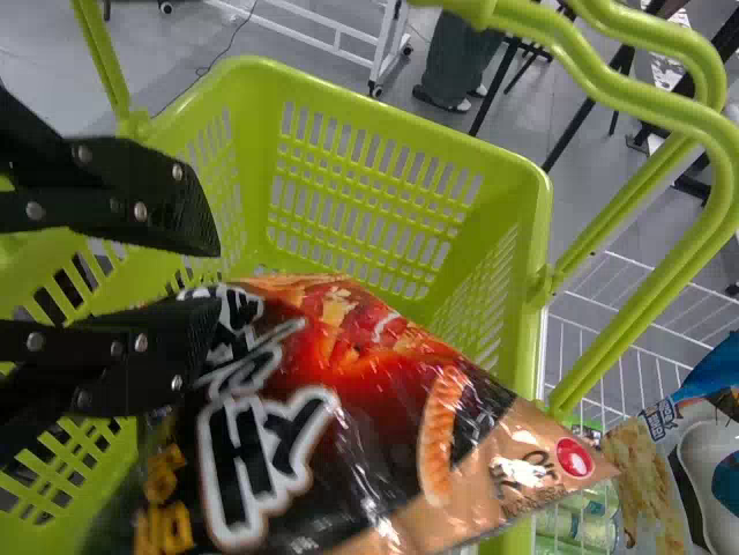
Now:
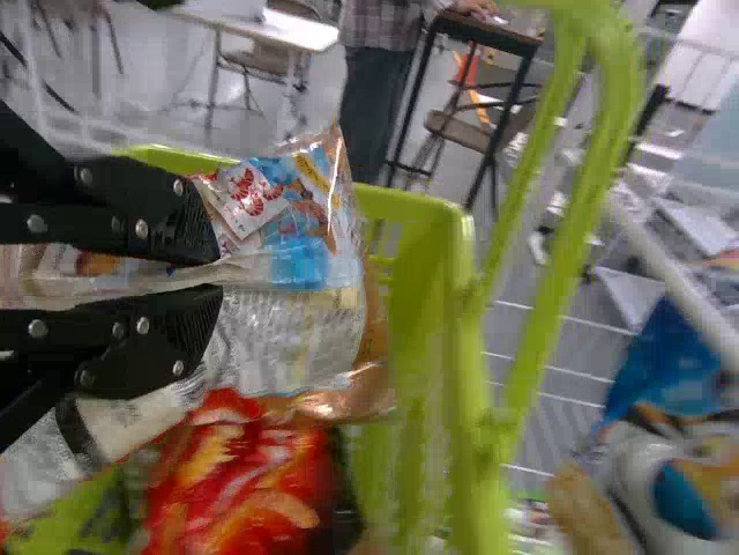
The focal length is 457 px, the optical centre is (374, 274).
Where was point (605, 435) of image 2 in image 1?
[682, 407]
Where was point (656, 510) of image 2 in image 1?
[721, 494]
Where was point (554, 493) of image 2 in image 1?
[614, 441]
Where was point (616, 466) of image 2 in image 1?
[685, 441]
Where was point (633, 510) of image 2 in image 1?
[691, 484]
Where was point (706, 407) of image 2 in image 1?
out of view
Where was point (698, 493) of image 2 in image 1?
out of view
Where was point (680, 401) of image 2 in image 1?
out of view
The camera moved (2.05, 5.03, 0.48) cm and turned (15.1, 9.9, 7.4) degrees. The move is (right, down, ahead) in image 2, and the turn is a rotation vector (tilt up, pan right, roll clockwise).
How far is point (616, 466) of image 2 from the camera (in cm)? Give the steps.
In image 1: (685, 441)
Lens distortion: small
Corrected for the turn = (685, 441) rotated by (-15.1, -9.9, -7.4) degrees = (636, 528)
Parallax in y = 528 - 466 = 62 px
Pixels from centre = 528 - 274 = 254 px
Depth = (focal length × move down - pixels from centre × move ahead) / parallax = (457 × 5.03 - 254 × 0.48) / 62 = (2298.71 - 121.92) / 62 = 2176.79 / 62 = 35.1 cm
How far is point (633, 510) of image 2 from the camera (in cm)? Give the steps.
In image 1: (691, 484)
Lens distortion: small
Corrected for the turn = (691, 484) rotated by (-15.1, -9.9, -7.4) degrees = (655, 575)
Parallax in y = 575 - 510 = 65 px
Pixels from centre = 575 - 274 = 301 px
Depth = (focal length × move down - pixels from centre × move ahead) / parallax = (457 × 5.03 - 301 × 0.48) / 65 = (2298.71 - 144.48) / 65 = 2154.23 / 65 = 33.1 cm
